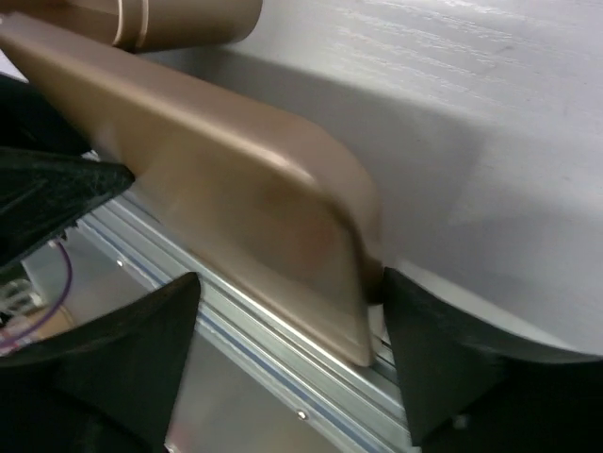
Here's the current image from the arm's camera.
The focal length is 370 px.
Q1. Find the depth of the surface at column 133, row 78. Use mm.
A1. 106 millimeters

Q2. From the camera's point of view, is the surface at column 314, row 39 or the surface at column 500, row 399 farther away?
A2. the surface at column 314, row 39

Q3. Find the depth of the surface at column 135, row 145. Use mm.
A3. 141 millimeters

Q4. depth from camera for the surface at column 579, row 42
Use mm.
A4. 93 millimeters

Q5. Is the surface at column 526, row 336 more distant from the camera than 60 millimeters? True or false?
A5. true

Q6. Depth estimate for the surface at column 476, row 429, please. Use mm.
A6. 69 millimeters

